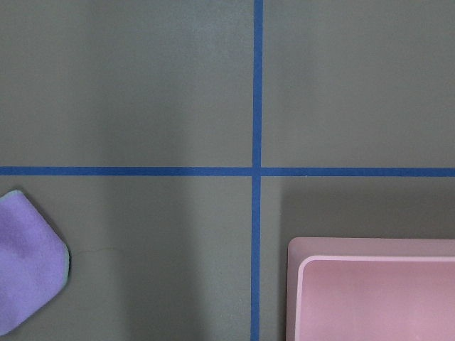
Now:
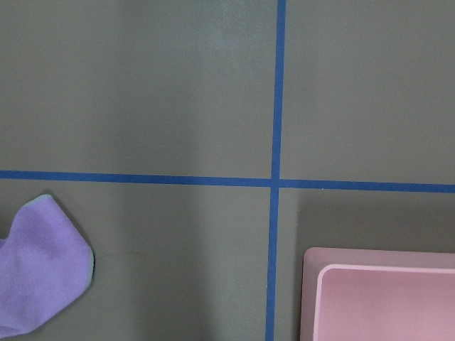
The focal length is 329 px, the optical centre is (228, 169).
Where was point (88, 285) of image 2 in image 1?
[64, 283]
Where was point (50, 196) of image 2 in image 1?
[20, 192]
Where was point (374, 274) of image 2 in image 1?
[361, 263]
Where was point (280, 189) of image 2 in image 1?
[262, 177]
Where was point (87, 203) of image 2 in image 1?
[60, 198]
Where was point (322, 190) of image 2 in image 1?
[306, 177]
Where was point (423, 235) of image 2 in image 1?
[411, 221]
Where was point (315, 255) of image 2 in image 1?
[298, 246]
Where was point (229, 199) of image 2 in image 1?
[209, 190]
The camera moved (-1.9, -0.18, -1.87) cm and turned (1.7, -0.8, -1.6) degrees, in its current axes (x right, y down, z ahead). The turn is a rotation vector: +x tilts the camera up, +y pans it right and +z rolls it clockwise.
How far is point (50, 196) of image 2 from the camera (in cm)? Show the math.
Match in image 1: (20, 192)
Lens distortion: small
With the camera's turn undone = (20, 192) rotated by (-1.7, 0.8, 1.6) degrees = (25, 196)
Parallax in x = 25 − 50 = -25 px
Pixels from centre = 25 − 228 = -203 px
Depth = (focal length × move right − pixels from centre × move ahead) ÷ parallax = (329 × (-1.9) − (-203) × (-1.87)) ÷ (-25) = (-625.1 − 379.61) ÷ (-25) = -1004.71 ÷ (-25) = 40.2 cm
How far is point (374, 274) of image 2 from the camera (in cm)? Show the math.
Match in image 1: (361, 263)
Lens distortion: small
With the camera's turn undone = (361, 263) rotated by (-1.7, 0.8, 1.6) degrees = (365, 278)
Parallax in x = 365 − 374 = -9 px, too small to triangulate
Depth by eye ≈ 39.0 cm
